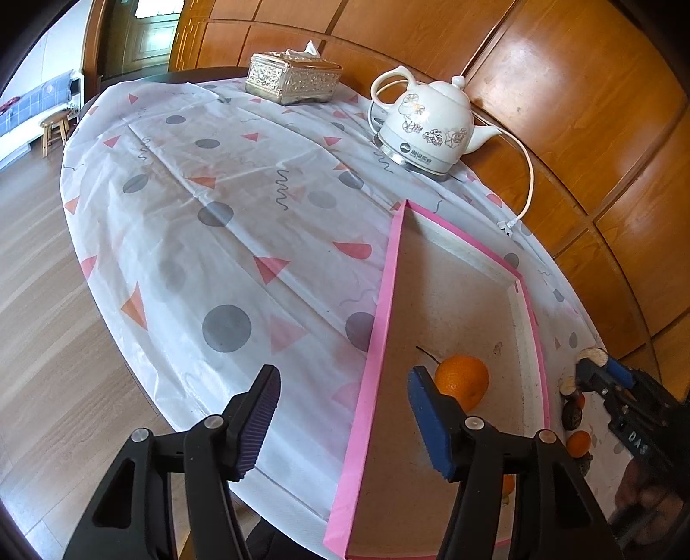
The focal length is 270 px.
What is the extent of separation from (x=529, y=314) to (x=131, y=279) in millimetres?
387

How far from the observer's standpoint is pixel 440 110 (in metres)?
0.32

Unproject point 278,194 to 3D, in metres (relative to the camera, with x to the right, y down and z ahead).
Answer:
(-0.062, -0.102, 0.236)

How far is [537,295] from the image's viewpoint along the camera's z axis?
0.35 meters

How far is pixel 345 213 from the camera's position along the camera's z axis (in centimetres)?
25.7

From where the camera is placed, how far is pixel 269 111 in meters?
0.35

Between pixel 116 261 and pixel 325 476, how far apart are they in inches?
8.48

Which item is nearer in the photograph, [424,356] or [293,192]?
[424,356]

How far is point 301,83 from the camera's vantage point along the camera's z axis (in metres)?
0.37

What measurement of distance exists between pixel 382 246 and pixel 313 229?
0.07m

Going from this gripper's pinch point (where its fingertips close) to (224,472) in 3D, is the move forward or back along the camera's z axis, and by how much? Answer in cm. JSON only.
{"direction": "back", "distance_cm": 7.3}

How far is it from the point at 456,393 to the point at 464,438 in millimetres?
92

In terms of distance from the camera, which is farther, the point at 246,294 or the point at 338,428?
the point at 246,294

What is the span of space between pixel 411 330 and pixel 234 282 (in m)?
0.14

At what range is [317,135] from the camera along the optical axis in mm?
347

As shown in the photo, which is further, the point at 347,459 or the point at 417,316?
the point at 417,316

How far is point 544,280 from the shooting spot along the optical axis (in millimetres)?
349

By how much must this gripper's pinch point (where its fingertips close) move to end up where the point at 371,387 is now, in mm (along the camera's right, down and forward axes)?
(16, 13, 9)

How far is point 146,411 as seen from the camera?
472 millimetres

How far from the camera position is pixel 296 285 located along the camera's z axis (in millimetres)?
185

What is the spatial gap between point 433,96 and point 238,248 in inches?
15.02

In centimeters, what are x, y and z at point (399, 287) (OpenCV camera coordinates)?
(4.7, -1.0, 22.1)

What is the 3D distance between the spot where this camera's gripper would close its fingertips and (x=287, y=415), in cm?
4.4

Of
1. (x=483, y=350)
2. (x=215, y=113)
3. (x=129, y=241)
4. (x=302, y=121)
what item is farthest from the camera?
(x=302, y=121)

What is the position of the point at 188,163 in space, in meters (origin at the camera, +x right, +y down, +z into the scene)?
(-0.162, -0.143, 0.216)

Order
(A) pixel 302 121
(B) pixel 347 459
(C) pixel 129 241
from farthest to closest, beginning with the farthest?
(A) pixel 302 121
(C) pixel 129 241
(B) pixel 347 459

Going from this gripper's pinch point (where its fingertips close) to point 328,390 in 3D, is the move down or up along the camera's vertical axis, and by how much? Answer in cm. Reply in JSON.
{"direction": "down", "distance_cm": 2.0}
